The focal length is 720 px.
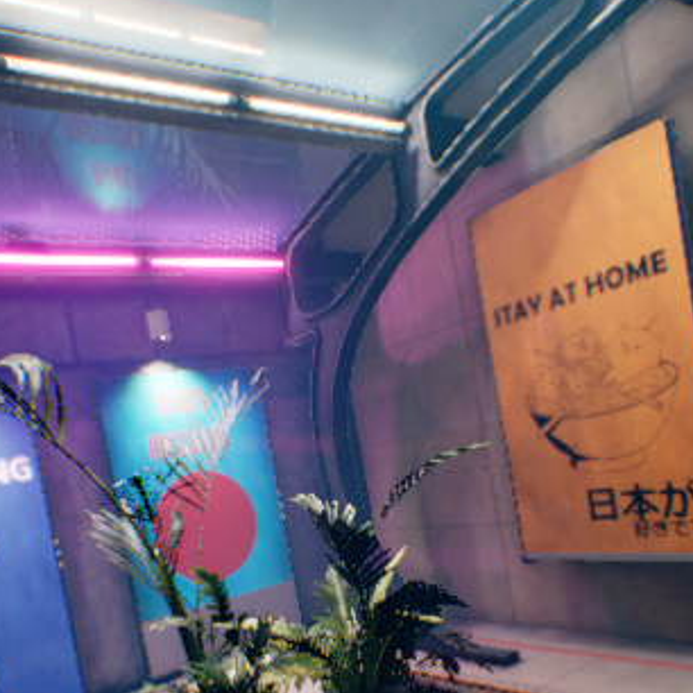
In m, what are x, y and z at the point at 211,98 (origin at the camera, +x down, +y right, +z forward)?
(-2.34, -1.33, 7.78)

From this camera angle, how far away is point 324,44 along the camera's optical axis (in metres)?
13.2

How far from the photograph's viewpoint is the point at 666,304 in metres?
7.49

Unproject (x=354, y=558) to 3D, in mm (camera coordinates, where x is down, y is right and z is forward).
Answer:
(1578, 57, 5172)

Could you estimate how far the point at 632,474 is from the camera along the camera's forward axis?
25.4 feet

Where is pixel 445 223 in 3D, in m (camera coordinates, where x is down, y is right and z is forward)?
(-1.68, 1.43, 11.13)

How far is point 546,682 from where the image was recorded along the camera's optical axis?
7.49 meters

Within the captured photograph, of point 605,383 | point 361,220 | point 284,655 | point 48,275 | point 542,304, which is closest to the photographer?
point 284,655

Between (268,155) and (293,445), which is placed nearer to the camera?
(293,445)

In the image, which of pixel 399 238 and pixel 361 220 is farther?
pixel 361 220

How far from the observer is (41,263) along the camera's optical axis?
941 cm

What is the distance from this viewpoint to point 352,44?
12.7 metres

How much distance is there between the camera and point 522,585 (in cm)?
1005

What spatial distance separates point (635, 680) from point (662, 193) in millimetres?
4969

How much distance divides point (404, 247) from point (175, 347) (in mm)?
3923

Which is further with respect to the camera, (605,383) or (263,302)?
(263,302)

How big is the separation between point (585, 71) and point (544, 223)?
6.34 feet

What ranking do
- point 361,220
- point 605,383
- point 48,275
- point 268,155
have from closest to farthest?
point 605,383, point 48,275, point 361,220, point 268,155

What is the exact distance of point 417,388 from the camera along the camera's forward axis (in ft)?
38.4

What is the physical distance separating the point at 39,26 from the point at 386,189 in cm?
1103

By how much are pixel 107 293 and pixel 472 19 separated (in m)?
6.20

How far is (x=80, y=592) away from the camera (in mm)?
9546

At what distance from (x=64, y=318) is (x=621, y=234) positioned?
23.9 ft
